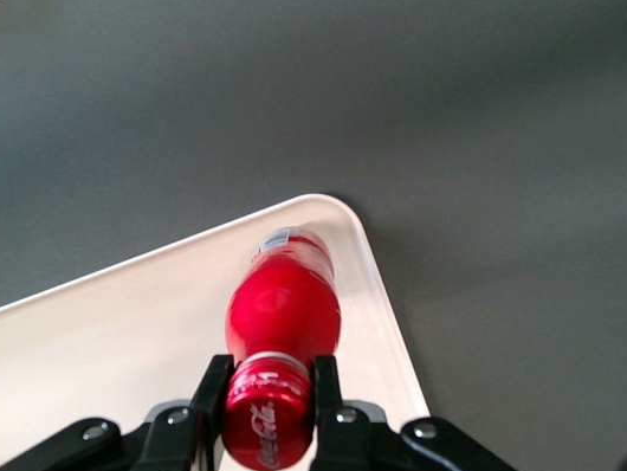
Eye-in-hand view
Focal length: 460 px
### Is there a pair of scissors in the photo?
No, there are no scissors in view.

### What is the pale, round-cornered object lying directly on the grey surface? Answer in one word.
Tray

### Find the distance between the coke bottle at (283, 317) and the tray at (89, 342). A rough figure will do. Write numbers in words.
two hundred forty millimetres

### Can you tell how far the coke bottle at (283, 317) is from the camera? A rough figure will do. Write numbers in words.
one hundred sixty-two millimetres

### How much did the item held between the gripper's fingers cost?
Can't tell from the photo.

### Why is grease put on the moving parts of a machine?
Grease reduces friction and wear between parts that rub together.

